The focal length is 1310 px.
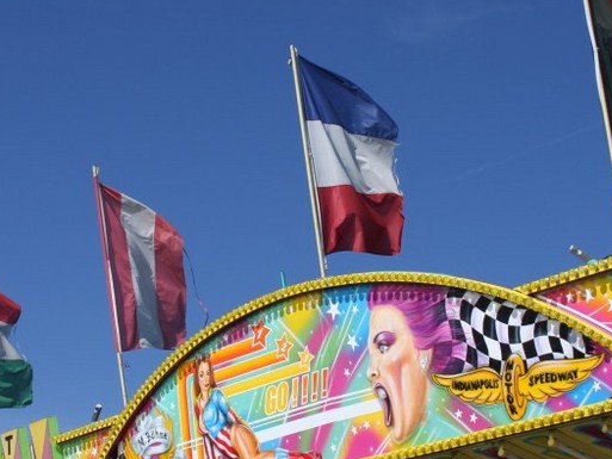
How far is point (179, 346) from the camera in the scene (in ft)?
74.2

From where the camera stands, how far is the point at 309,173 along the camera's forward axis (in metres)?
21.4

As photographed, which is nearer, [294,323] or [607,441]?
[607,441]

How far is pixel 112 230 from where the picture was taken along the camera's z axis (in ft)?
84.7

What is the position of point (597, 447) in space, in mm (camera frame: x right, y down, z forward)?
(3802, 2852, 17089)

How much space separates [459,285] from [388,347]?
1597 mm

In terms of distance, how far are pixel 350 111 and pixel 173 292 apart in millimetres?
6210

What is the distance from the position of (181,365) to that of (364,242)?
4.00 metres

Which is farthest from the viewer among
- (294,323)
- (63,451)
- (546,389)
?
(63,451)

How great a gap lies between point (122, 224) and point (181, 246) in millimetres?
1287

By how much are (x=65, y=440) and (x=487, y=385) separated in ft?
33.4

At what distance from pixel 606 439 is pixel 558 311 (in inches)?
69.2

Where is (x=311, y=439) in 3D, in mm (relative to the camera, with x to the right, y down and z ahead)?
(91, 3195, 19885)

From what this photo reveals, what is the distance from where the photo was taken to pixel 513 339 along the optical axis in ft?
57.3

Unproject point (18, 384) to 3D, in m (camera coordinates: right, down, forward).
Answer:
(-6.10, 3.29, 27.69)

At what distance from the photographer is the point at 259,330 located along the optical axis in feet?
69.4

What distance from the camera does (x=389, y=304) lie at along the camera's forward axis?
62.9 ft

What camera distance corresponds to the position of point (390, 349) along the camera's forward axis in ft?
62.4

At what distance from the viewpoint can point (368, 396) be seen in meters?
19.2

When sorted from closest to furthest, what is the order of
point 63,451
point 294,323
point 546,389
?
point 546,389 < point 294,323 < point 63,451

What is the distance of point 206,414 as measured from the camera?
71.6 feet

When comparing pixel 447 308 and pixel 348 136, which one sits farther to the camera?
pixel 348 136
